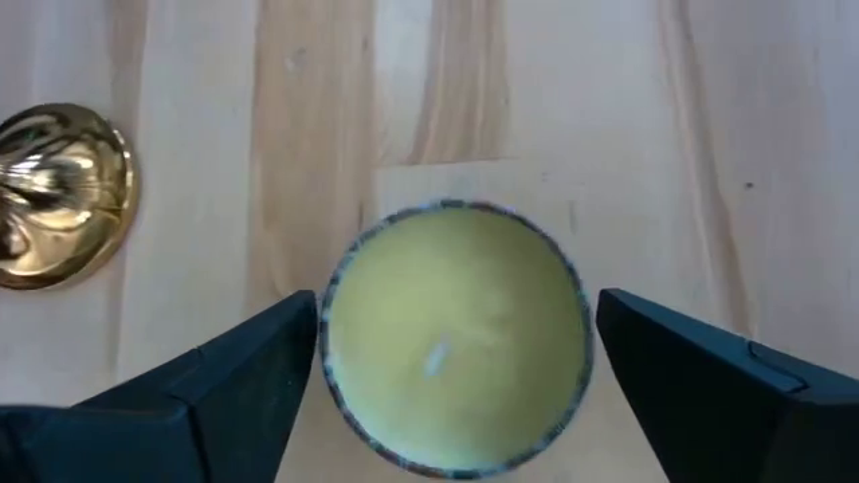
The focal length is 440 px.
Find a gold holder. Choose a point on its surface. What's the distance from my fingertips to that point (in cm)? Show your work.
Where the fingertips would meet: at (469, 312), depth ≈ 10.9 cm
Gold holder: at (70, 183), depth ≈ 14.0 cm
Ahead = object depth − fingertip depth = 14.0 − 10.9 = 3.1 cm
Right of the fingertips ≈ -12.7 cm
Down from the fingertips ≈ -3.6 cm
Straight-line distance = √(ahead² + right² + down²) = √(3.1² + (-12.7)² + (-3.6)²) = 13.6 cm
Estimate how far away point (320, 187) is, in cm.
14.0
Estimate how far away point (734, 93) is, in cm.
12.7
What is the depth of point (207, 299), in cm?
13.8
